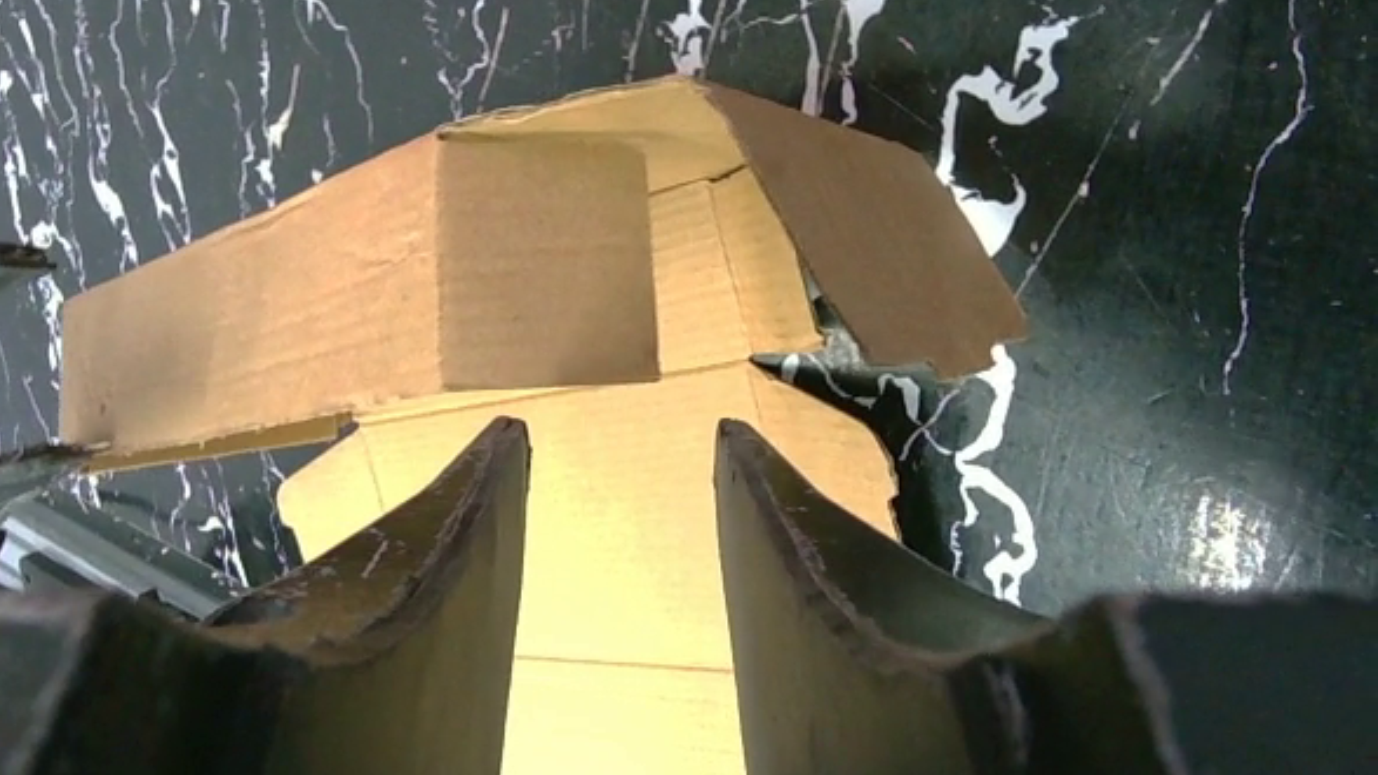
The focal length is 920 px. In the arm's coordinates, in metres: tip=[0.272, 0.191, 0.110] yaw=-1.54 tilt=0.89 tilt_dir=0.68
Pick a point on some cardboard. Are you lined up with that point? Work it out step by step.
Cardboard: at (576, 266)
Where the gripper would land if it went straight down: (863, 337)
Error right in the picture ≈ -0.019 m
Error up in the picture ≈ 0.026 m
Picture right, in the arm's axes = (cos(yaw), sin(yaw)) = (cos(-1.54), sin(-1.54)) = (0.031, -1.000)
Picture up, in the arm's axes = (-sin(yaw), cos(yaw)) = (1.000, 0.031)
Move = error right × picture right + error up × picture up = -0.019 × (0.031, -1.000) + 0.026 × (1.000, 0.031) = (0.025, 0.020) m
Target = tip + move = (0.272, 0.191) + (0.025, 0.020) = (0.297, 0.211) m
Length of the move = √(0.025² + 0.020²) = 0.032 m
Lined up (within 0.02 m)? 0.032 ≥ 0.02, so no
